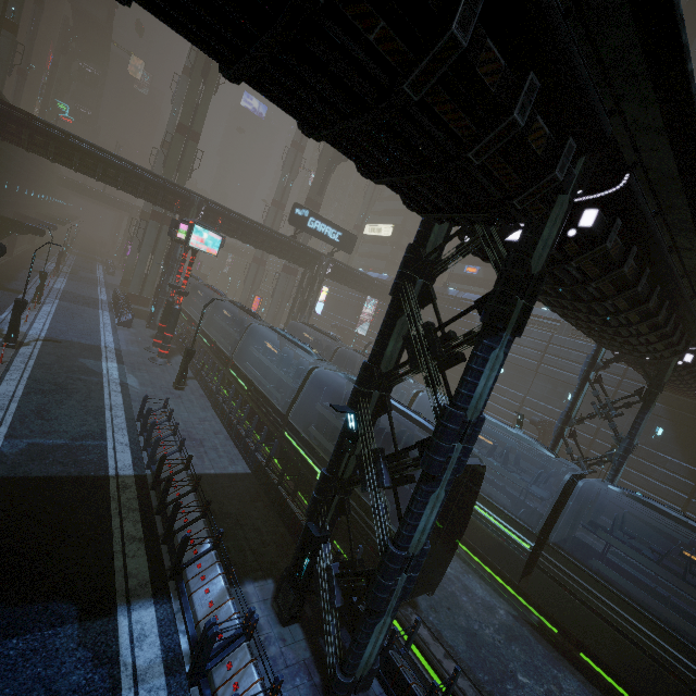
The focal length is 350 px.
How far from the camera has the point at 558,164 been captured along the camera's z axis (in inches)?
199

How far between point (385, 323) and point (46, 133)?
93.4 feet

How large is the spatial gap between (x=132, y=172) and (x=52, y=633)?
2854 cm

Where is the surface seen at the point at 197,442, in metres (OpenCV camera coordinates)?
(-6.60, 4.12, 15.24)

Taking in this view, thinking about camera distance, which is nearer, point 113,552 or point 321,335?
point 113,552

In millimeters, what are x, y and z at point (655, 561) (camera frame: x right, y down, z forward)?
(9876, 6870, 11188)

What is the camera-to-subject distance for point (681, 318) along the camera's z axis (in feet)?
38.5

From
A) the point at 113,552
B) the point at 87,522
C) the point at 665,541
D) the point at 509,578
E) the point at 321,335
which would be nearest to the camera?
the point at 113,552

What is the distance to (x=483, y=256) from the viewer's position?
342 inches

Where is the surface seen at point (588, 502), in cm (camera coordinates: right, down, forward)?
(996, 641, 1439)

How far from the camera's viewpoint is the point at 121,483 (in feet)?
36.6

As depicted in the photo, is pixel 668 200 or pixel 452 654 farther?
pixel 452 654

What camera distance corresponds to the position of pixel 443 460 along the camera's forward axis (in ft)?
21.5

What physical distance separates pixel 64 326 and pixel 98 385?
9.72 metres

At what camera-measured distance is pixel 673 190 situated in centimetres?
676

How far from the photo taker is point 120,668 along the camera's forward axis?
653cm

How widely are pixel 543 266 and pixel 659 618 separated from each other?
12.4 metres

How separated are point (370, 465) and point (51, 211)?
92.2m

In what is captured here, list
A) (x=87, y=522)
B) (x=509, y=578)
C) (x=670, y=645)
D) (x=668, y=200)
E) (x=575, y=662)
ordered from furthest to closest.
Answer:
(x=509, y=578) → (x=575, y=662) → (x=670, y=645) → (x=87, y=522) → (x=668, y=200)

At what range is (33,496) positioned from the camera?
948cm

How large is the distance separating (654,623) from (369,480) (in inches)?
425

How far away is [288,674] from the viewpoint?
7.48 meters
